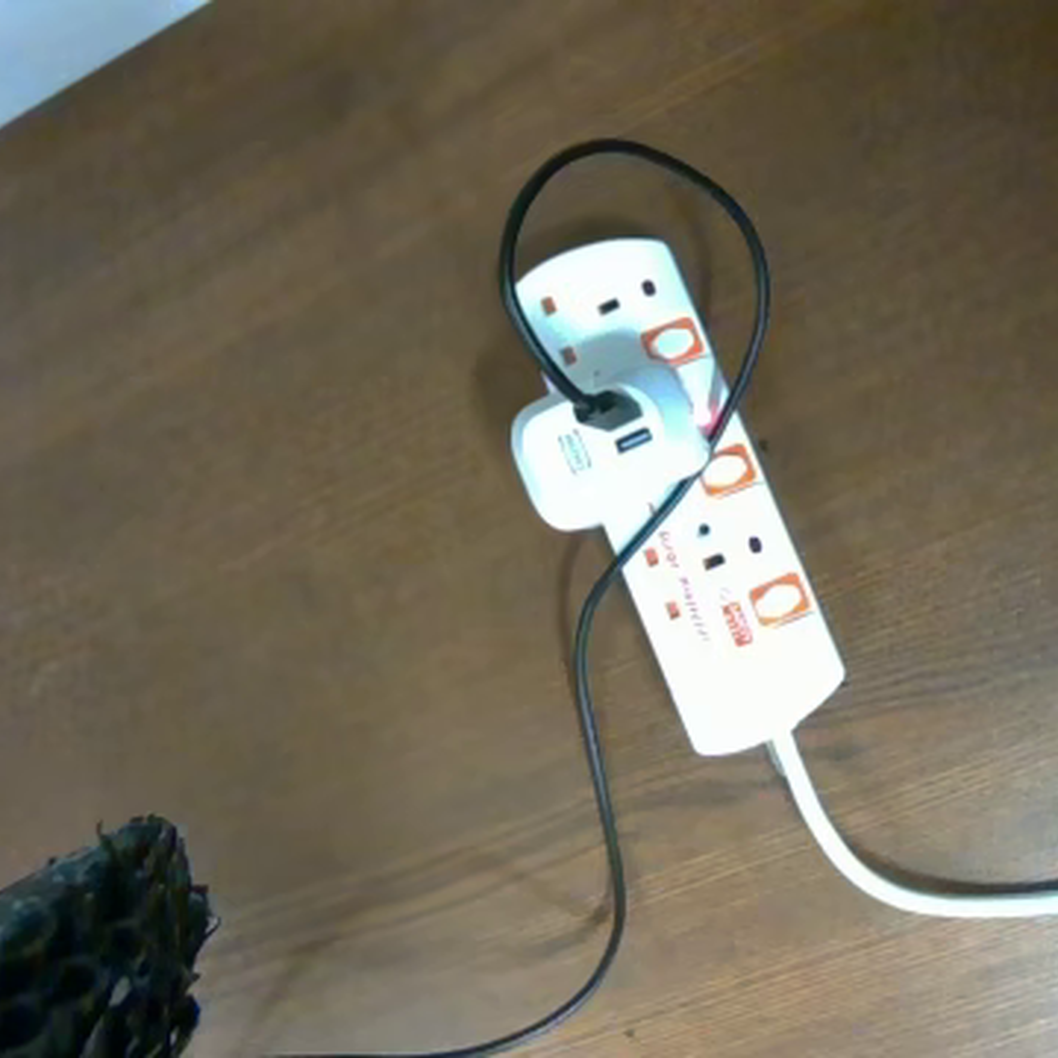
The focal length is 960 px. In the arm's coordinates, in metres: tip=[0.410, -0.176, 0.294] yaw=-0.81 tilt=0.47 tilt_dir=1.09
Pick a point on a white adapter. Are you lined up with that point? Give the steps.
White adapter: pixel (718, 586)
Spot straight below the gripper: (775, 631)
Error right in the picture: about -0.021 m
Error up in the picture: about 0.017 m
Picture right, in the arm's axes = (cos(yaw), sin(yaw)) = (cos(-0.81), sin(-0.81)) = (0.689, -0.724)
Picture up, in the arm's axes = (-sin(yaw), cos(yaw)) = (0.724, 0.689)
Move = error right * picture right + error up * picture up = -0.021 * (0.689, -0.724) + 0.017 * (0.724, 0.689) = (-0.002, 0.027) m
Goal = tip + move = (0.410, -0.176) + (-0.002, 0.027) = (0.408, -0.149) m
Distance to move = sqrt((-0.002)^2 + 0.027^2) = 0.027 m
Lined up (within 0.02 m)? 0.027 >= 0.02, so no
